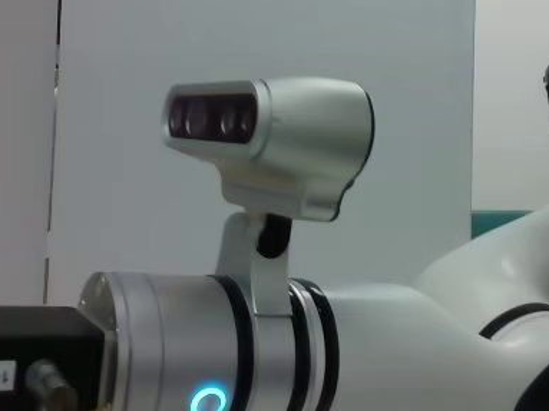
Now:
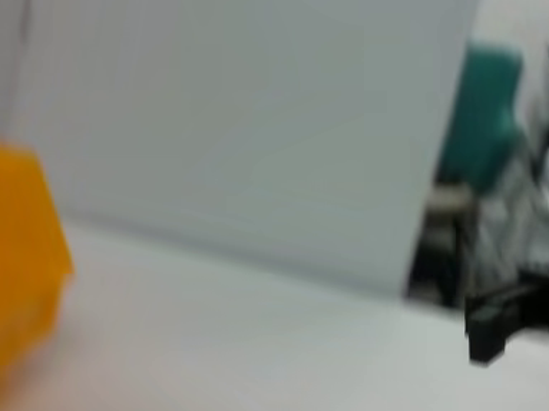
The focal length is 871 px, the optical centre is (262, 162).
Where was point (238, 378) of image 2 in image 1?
out of view
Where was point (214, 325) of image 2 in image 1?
out of view
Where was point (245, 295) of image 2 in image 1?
out of view
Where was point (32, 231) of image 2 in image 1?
out of view
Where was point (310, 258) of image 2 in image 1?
out of view
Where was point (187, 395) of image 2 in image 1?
out of view
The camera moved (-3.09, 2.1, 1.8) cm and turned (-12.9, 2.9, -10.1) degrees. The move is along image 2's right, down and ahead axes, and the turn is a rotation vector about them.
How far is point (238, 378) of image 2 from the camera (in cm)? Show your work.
In image 1: out of view, so can't triangulate
Depth by eye ~ 53.3 cm
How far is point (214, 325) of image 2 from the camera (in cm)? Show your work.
In image 1: out of view, so can't triangulate
Depth by eye ~ 61.6 cm
